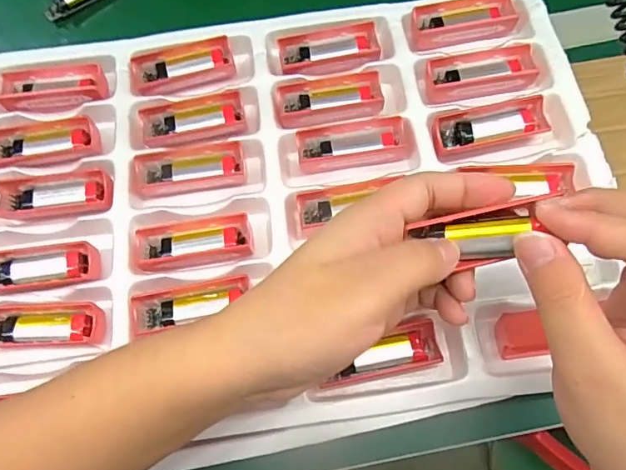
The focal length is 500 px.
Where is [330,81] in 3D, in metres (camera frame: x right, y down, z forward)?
(0.013, -0.118, 0.392)

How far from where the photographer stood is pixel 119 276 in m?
0.342

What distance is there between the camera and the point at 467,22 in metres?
0.411

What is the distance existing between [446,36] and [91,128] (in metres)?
0.292

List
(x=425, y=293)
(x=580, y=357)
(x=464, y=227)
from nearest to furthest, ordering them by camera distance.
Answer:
(x=580, y=357)
(x=464, y=227)
(x=425, y=293)

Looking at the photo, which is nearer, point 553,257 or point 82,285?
point 553,257

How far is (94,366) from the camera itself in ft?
0.758

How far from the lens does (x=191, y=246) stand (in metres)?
0.351

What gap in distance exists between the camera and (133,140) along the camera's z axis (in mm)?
384

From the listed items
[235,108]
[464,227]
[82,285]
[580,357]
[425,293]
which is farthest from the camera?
[235,108]

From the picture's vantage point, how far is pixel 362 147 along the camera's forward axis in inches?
14.61

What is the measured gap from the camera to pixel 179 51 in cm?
41.6

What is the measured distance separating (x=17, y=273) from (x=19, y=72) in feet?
0.574

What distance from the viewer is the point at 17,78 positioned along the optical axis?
0.414m

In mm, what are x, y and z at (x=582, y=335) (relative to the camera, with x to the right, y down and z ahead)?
(111, 41, 204)

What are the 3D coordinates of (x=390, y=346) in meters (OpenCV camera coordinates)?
(0.049, 0.070, 0.314)

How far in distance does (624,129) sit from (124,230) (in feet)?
1.353

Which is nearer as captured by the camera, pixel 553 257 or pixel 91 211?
pixel 553 257

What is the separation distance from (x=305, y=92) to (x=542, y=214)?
0.227 metres

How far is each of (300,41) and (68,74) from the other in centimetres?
18.9

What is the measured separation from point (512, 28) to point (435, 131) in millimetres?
117

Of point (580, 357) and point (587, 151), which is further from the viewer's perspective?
point (587, 151)

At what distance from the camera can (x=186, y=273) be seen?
34.4cm
